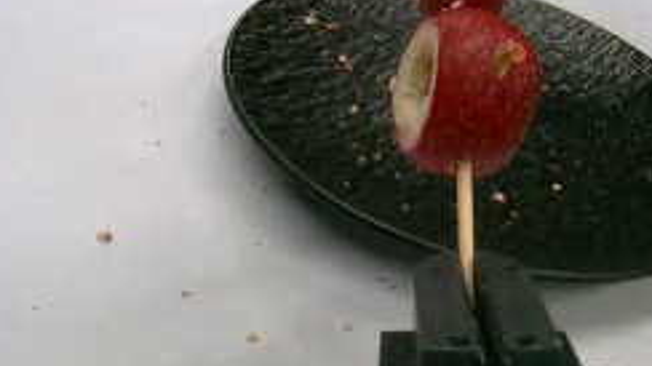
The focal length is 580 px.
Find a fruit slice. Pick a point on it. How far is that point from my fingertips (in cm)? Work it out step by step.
Where the fingertips would meet: at (456, 305), depth ≈ 11.4 cm
Fruit slice: at (466, 81), depth ≈ 9.6 cm
Ahead = object depth - fingertip depth = 9.6 - 11.4 = -1.8 cm
Right of the fingertips ≈ 0.0 cm
Down from the fingertips ≈ -3.8 cm
Straight-line distance = sqrt(ahead^2 + right^2 + down^2) = sqrt((-1.8)^2 + 0.0^2 + (-3.8)^2) = 4.2 cm
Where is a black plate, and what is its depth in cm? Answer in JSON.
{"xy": [607, 207], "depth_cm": 21.5}
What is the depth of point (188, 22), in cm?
26.4
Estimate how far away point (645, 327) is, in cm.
19.4
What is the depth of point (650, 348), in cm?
18.8
